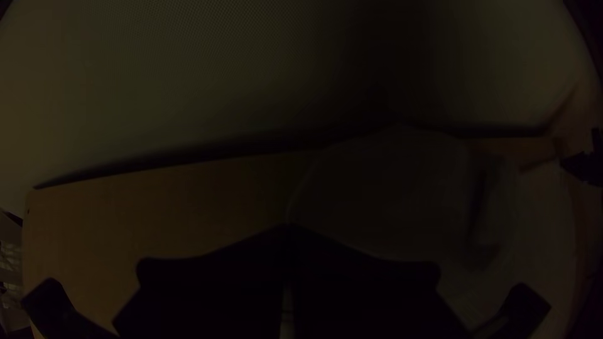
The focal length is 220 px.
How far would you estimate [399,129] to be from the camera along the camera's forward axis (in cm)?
12.3

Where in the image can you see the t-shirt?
[384, 194]

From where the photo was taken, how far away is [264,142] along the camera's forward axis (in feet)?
0.48

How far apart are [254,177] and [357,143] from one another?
62mm

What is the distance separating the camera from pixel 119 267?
0.10 m

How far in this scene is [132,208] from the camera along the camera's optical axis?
117 mm

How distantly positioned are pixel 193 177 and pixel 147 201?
0.04 metres

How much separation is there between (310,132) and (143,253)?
136 mm

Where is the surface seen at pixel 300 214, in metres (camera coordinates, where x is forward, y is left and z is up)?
(0.102, -0.006, -0.020)

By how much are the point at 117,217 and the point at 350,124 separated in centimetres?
17.4

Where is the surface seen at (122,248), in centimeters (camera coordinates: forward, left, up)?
(10.6, 10.9, -5.1)

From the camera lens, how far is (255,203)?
0.394 feet

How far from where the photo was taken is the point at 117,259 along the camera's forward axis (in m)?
0.10

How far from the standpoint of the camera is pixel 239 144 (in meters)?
0.14

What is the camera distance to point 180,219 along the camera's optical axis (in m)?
0.12
